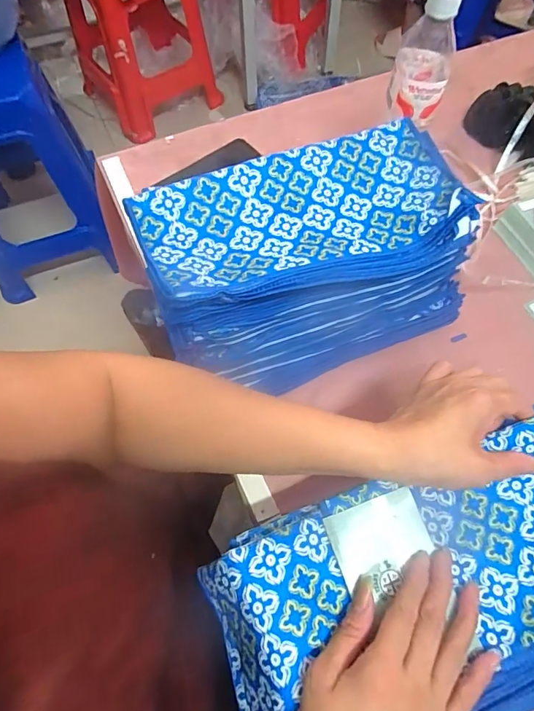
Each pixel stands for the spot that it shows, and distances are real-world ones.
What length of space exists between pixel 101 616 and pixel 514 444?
0.30 metres

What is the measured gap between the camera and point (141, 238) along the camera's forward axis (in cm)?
41.0

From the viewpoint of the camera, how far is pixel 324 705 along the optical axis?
271 mm

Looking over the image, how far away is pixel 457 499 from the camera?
34.6 cm

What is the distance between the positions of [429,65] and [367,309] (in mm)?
328

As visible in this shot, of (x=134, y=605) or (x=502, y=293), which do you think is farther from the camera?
(x=502, y=293)

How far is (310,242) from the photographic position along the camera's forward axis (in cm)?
41.0

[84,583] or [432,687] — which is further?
[432,687]

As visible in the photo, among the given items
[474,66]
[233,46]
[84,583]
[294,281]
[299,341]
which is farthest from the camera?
[233,46]

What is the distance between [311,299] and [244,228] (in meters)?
0.09

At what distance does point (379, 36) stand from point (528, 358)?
80.67 inches

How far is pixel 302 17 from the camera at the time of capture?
172.8 centimetres

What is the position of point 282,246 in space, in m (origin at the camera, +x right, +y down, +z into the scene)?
(0.016, -0.102, 0.407)

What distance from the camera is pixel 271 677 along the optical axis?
0.984 feet

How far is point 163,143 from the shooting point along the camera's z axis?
0.65 metres

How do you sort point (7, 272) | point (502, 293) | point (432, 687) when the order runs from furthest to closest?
1. point (7, 272)
2. point (502, 293)
3. point (432, 687)

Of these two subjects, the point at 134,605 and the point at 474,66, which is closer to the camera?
the point at 134,605

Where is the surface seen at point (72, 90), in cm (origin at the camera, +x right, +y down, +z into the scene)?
(-77.6, -106.9, 180.7)

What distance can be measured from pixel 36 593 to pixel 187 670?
0.416 ft

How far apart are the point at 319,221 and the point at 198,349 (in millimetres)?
170

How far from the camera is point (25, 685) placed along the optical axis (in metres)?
0.19

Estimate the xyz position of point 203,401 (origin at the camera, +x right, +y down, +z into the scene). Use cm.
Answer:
(-4.4, 3.2, 31.5)

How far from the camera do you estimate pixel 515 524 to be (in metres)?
0.34
